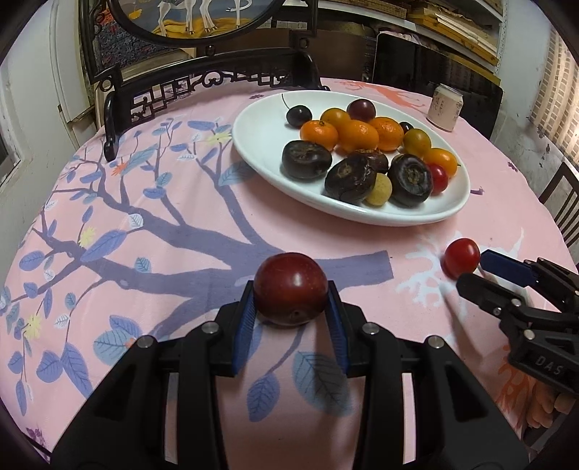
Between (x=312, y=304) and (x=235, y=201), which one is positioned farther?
(x=235, y=201)

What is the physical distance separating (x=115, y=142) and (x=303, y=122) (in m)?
0.283

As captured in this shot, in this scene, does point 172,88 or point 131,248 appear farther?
point 172,88

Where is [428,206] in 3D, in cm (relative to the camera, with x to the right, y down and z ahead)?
(12.7, -2.0, 17.4)

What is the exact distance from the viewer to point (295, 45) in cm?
31.4

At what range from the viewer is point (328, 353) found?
110 millimetres

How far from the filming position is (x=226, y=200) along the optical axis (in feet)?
0.581

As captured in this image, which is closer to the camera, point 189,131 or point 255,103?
point 255,103

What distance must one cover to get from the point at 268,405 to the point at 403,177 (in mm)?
186

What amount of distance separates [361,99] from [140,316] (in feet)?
1.076

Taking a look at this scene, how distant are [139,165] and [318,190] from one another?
8.36 inches

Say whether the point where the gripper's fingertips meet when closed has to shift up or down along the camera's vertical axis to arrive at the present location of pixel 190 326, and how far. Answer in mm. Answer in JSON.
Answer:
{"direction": "down", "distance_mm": 23}

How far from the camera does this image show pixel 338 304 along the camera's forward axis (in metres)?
0.094

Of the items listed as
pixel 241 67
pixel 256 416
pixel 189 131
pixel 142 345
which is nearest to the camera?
pixel 142 345

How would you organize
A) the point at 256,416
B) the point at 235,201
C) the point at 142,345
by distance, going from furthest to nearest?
the point at 235,201
the point at 256,416
the point at 142,345

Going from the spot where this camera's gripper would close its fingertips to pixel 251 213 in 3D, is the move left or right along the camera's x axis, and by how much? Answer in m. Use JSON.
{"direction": "left", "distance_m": 0.029}

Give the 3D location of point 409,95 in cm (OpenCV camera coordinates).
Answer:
(33.3, -37.0, 46.8)

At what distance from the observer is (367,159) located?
0.153 metres

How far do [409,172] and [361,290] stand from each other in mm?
106

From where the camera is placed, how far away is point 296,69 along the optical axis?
13.92 inches

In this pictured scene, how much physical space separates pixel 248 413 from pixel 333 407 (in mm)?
45

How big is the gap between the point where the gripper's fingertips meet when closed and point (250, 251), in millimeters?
37

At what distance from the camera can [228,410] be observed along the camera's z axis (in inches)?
3.35

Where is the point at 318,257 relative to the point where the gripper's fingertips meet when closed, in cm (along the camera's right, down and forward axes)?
(2.0, -1.5, 1.9)

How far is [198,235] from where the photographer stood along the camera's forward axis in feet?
0.510

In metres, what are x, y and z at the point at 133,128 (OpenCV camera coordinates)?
(-0.267, -0.173, 0.282)

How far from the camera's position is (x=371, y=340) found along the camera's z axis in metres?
0.069
